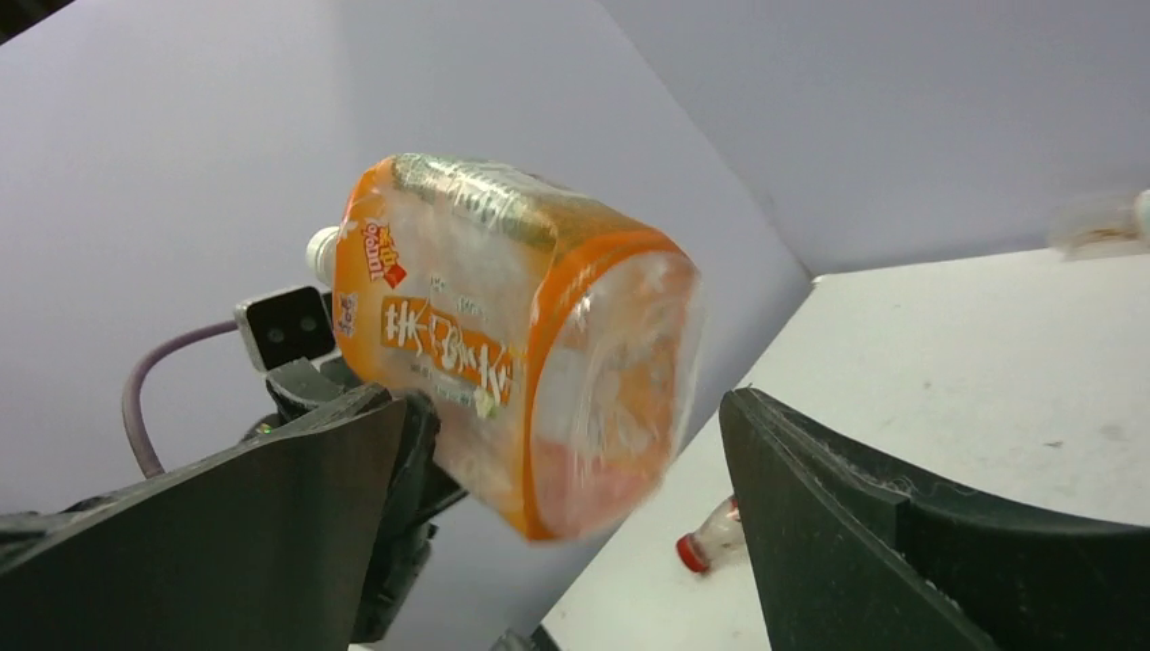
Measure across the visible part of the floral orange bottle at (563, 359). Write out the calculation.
Actual size ≈ 15.4 cm
Opposite edges: (354, 188), (676, 452)
Apparent size = √((676 - 354)² + (452 - 188)²) = 416 px
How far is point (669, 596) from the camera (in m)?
0.65
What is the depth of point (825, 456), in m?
0.10
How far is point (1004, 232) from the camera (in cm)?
70.9
